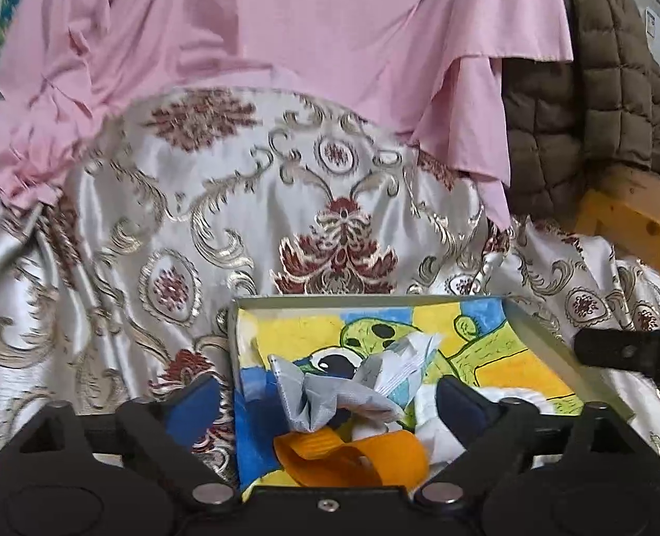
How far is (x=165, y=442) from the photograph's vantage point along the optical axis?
75mm

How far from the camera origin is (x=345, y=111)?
0.616 metres

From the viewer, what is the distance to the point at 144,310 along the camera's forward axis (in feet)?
1.070

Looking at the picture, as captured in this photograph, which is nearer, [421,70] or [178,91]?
[178,91]

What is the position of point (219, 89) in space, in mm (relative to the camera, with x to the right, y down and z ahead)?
(-175, -286, 561)

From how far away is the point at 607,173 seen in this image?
24.35 inches

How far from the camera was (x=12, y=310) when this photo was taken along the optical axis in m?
0.222

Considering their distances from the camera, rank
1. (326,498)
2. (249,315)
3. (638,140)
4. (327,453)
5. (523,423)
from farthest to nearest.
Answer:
(638,140)
(249,315)
(327,453)
(523,423)
(326,498)

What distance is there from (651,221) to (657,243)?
4.1 centimetres

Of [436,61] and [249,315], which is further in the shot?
[436,61]

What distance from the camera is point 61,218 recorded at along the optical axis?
1.218 ft

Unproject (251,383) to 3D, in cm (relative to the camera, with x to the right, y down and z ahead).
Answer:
(-6.0, 8.8, 28.5)

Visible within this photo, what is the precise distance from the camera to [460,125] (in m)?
0.663

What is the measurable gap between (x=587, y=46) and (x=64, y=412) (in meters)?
0.884

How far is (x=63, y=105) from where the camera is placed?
539 mm

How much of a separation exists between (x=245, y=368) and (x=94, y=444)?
0.758ft

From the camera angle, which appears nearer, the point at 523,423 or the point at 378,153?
the point at 523,423

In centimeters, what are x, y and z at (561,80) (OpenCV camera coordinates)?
(46.2, -38.2, 61.9)

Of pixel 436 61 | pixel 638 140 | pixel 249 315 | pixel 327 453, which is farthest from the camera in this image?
pixel 436 61

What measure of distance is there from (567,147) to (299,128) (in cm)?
51.1

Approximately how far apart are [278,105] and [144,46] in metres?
0.415

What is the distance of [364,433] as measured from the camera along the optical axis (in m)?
0.218

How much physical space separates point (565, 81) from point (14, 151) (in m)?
0.981
